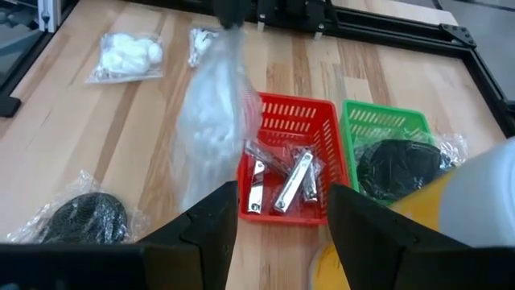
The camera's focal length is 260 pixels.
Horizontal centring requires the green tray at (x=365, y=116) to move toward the left.
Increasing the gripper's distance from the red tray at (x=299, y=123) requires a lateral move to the left.
